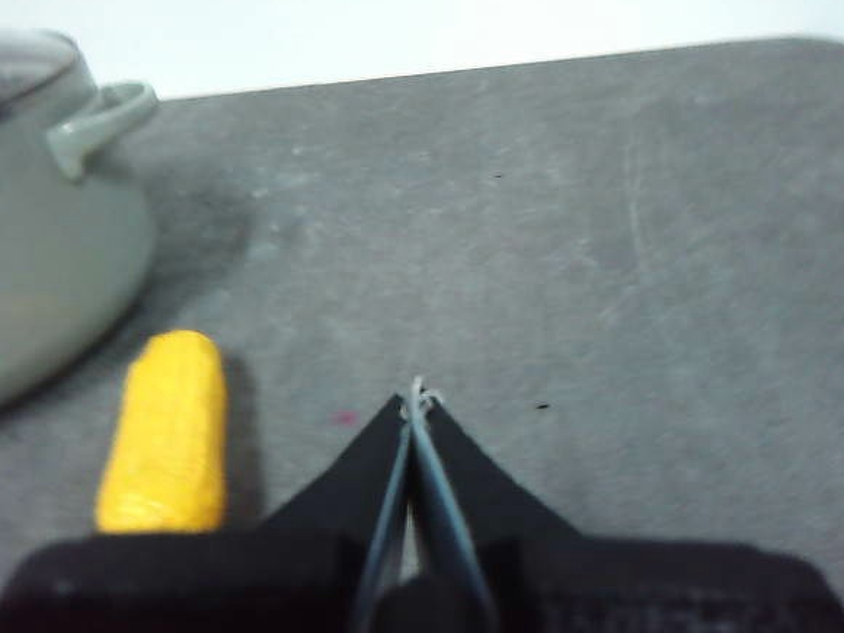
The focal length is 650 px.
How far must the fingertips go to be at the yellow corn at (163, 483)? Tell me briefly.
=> About 0.139 meters.
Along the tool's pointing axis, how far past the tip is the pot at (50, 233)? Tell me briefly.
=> Close to 0.178 meters.
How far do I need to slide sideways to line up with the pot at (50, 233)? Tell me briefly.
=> 0.171 meters left, approximately.
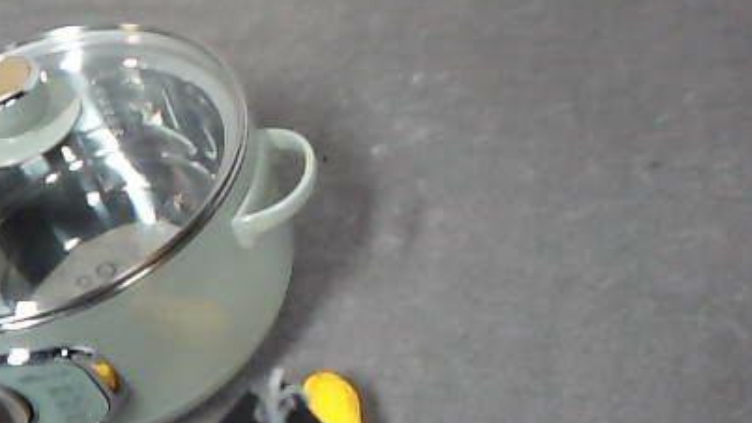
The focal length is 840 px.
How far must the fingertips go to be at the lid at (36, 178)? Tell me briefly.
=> About 0.448 meters.
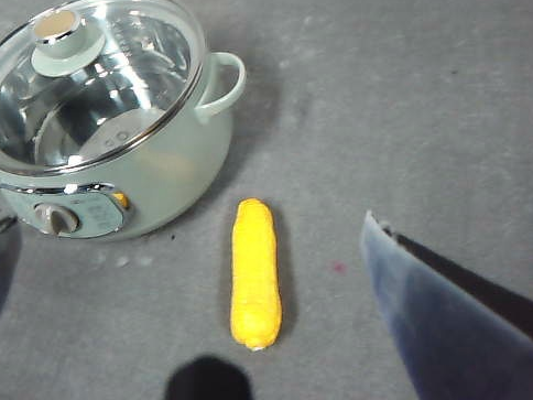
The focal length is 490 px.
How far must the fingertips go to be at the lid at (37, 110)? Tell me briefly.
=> About 0.435 meters.
